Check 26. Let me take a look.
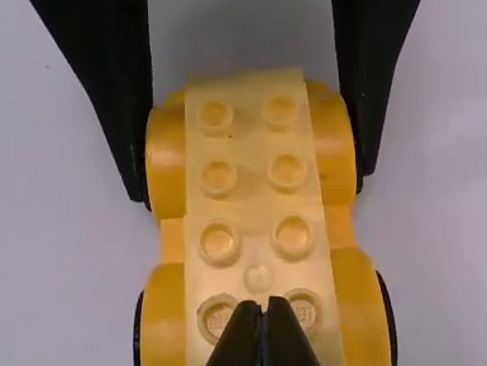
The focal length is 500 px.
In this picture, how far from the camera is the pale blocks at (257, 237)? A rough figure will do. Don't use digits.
eleven centimetres
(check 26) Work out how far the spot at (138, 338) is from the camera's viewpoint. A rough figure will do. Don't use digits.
eleven centimetres
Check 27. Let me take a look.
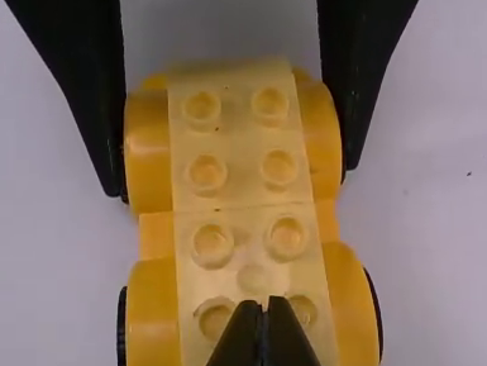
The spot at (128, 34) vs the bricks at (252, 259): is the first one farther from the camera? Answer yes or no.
yes
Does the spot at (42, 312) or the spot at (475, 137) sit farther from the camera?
the spot at (475, 137)
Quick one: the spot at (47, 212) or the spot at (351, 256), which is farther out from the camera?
the spot at (47, 212)
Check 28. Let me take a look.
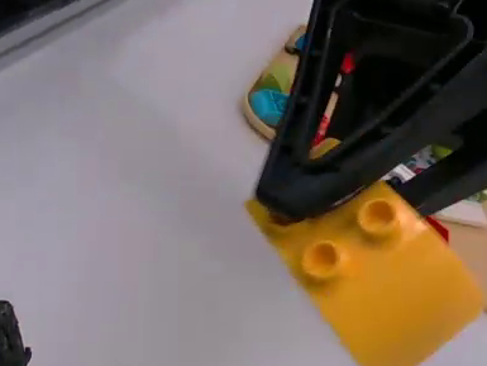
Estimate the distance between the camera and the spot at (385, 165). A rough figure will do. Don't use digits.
twelve centimetres
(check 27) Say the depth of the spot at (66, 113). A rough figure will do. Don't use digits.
fifteen centimetres
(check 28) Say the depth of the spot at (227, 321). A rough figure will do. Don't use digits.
thirty-six centimetres
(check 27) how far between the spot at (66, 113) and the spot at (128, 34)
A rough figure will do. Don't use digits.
three centimetres
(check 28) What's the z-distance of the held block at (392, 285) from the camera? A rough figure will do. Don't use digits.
eleven centimetres
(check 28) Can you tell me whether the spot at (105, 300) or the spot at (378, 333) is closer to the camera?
the spot at (378, 333)
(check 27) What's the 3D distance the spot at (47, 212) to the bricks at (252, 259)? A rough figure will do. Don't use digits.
seven centimetres
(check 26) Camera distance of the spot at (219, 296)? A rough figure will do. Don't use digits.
eleven centimetres
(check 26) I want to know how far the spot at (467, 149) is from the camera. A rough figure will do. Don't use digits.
sixteen centimetres
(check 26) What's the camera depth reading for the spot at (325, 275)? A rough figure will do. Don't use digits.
eleven centimetres
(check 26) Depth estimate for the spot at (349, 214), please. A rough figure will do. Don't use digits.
thirteen centimetres
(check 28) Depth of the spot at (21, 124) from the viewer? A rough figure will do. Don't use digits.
thirty-six centimetres
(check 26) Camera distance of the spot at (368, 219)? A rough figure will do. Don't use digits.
fifteen centimetres
